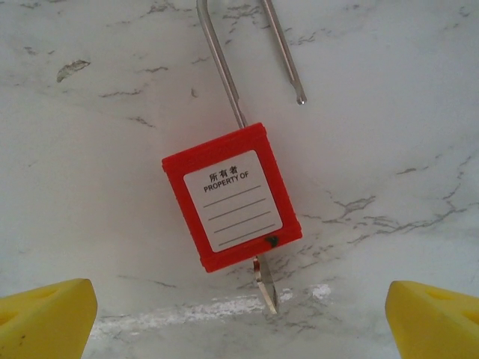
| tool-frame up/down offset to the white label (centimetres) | 2.5 up |
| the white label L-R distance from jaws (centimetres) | 0.4 left |
